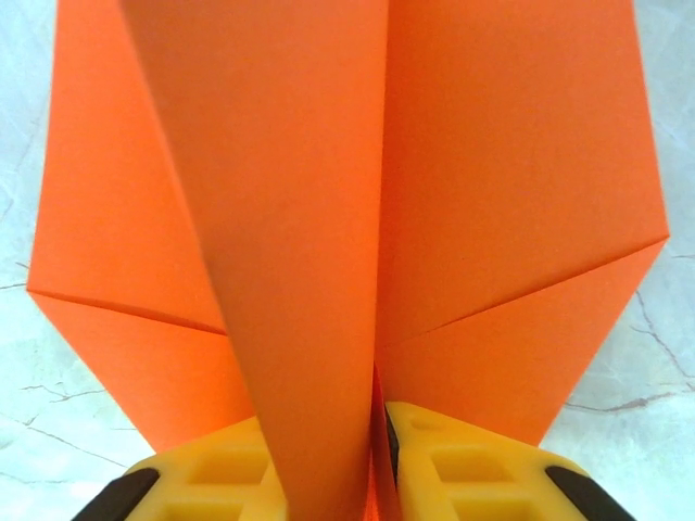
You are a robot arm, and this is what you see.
### Can you tell how far the paper plane at pixel (489, 163) is from the camera (mm)? Return JSON.
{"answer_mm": 74}

### Are the camera and point (77, 382) separated by more than 47 mm? Return JSON.
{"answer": true}

### What's the depth of point (633, 290) in this frame (mm)? Return JSON.
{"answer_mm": 79}

### Camera distance of point (363, 331) (mm)? Return JSON.
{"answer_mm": 64}

### So is point (22, 183) further from the camera than 56 mm, would you say? Return JSON.
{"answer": true}

### What's the z-distance of point (583, 155) from the camera (mm)? Return JSON.
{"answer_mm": 73}

### Tell me the distance from the camera to point (467, 162). (Unit: mm) Return JSON.
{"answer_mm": 74}

